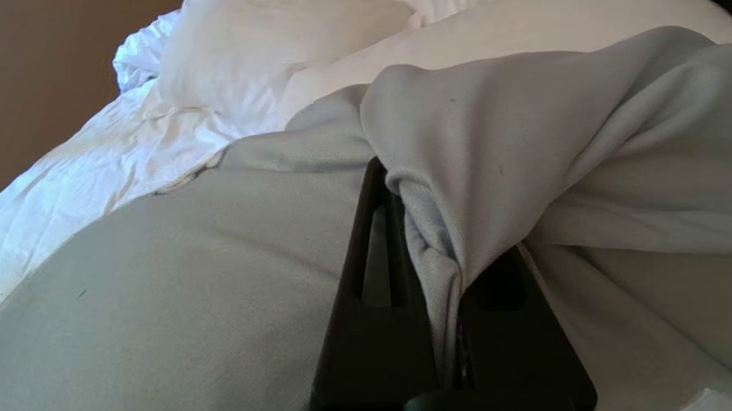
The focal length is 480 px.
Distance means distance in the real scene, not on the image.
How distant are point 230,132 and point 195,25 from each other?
312mm

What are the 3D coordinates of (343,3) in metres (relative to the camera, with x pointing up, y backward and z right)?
(0.436, -1.018, -0.047)

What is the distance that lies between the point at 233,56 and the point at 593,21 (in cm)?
75.7

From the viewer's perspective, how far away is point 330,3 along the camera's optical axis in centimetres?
102.4

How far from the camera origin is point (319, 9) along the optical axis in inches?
40.06

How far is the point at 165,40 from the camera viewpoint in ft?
4.872

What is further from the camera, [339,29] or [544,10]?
[339,29]

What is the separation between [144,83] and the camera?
1.526 m

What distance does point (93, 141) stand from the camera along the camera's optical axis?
1.357 meters

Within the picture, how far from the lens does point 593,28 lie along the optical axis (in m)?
0.595

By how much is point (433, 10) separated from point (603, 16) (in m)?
0.442

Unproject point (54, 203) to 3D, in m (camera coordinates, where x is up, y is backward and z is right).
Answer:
(0.006, -1.162, -0.735)

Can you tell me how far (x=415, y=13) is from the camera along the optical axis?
1004 millimetres

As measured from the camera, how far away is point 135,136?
1.288 m

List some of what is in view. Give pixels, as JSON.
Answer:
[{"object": "penguin pillow", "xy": [579, 137]}]

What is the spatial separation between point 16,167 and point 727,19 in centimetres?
239.1

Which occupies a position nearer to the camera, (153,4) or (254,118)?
(254,118)
